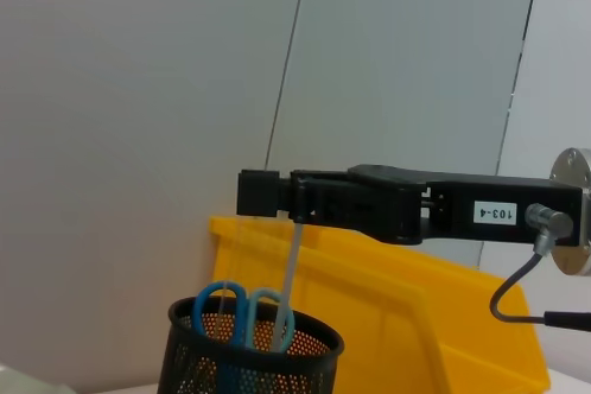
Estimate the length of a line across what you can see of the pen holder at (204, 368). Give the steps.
Real size ≈ 7.7 cm
Edges: (166, 348), (342, 348)
Size in the image = 342 − 166 = 176 px
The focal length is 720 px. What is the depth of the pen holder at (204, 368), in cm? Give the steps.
Depth = focal length × real size ÷ size in the image = 720 × 7.7 ÷ 176 = 31.5 cm
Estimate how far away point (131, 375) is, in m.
0.502
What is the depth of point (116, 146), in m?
0.467
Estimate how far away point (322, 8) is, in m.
0.599
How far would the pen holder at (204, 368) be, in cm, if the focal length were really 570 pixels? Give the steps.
Depth = focal length × real size ÷ size in the image = 570 × 7.7 ÷ 176 = 24.9 cm
